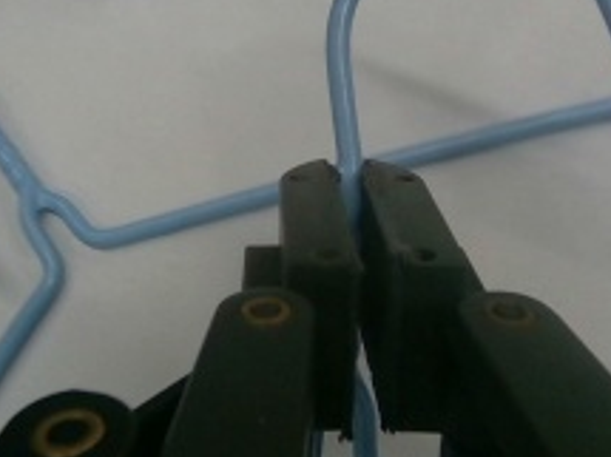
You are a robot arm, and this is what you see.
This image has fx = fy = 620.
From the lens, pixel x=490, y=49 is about one hundred fifty-one millimetres away.
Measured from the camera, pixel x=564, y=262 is one hundred thirty-eight millimetres away.
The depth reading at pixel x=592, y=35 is one hundred fifty millimetres.
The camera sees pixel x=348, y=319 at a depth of seventy-eight millimetres.
